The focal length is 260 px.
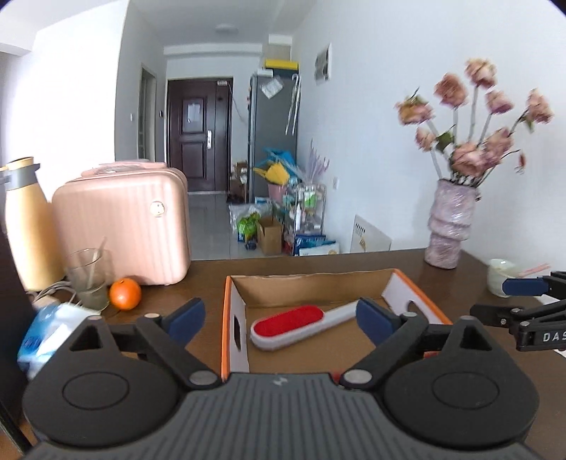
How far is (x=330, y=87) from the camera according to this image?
191.5 centimetres

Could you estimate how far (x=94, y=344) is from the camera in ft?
0.246

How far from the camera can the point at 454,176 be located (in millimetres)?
564

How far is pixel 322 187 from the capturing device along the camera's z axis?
87.58 inches

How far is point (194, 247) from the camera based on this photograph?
2.624m

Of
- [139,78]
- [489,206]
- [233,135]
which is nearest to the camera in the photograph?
[489,206]

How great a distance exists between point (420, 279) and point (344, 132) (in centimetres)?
146.1

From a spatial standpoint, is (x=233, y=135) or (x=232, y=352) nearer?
(x=232, y=352)

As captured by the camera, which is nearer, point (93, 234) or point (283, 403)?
point (283, 403)

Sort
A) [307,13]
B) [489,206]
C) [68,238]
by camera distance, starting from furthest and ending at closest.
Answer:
[307,13] > [489,206] > [68,238]

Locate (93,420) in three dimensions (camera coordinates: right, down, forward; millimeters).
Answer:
(-40, 39, 35)

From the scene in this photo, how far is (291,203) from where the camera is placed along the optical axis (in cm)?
234.9

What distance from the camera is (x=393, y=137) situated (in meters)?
1.209

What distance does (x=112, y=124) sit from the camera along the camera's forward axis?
2068mm

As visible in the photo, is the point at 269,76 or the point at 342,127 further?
the point at 269,76

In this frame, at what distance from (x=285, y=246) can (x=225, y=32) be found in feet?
10.746

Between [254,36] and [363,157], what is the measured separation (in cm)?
317.2

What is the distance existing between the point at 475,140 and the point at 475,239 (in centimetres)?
34.4

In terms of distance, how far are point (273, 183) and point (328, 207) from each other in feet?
2.857

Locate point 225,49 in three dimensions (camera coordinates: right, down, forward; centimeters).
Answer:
(-93.2, -311.1, 354.7)

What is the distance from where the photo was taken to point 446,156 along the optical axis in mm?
548

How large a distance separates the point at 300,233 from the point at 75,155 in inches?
96.51

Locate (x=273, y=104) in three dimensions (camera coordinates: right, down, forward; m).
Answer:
(-0.090, -1.515, 2.802)
